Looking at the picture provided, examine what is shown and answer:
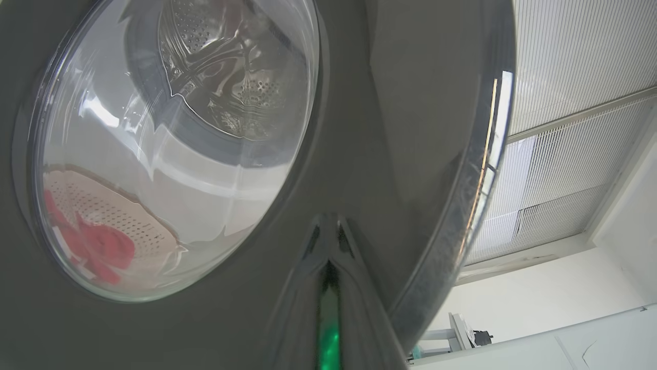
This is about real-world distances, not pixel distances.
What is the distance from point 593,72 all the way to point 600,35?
201 millimetres

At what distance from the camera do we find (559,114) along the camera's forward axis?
1.492 metres

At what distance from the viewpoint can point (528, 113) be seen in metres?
1.496

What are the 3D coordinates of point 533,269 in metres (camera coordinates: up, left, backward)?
(-0.628, -1.812, -2.176)

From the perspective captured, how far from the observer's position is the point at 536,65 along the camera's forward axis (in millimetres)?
1308

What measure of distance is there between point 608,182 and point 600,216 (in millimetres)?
332

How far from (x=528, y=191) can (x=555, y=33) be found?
115.4 centimetres

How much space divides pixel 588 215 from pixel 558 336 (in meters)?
1.696

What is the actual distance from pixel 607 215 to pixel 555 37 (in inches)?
63.64

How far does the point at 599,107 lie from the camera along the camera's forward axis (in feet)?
4.806

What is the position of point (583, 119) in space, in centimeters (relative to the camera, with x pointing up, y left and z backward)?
(50.2, -161.7, -152.2)

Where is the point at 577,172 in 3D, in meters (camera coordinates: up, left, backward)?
(0.195, -1.846, -1.794)

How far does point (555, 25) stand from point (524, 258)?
6.430 ft

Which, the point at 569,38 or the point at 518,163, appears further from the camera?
the point at 518,163

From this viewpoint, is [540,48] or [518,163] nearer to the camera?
[540,48]

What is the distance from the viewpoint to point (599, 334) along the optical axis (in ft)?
3.276

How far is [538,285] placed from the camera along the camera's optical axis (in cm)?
205.3

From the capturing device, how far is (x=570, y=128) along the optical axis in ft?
5.140

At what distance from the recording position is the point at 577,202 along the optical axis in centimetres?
199.9

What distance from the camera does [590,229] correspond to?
2145 millimetres

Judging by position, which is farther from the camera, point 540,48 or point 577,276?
point 577,276
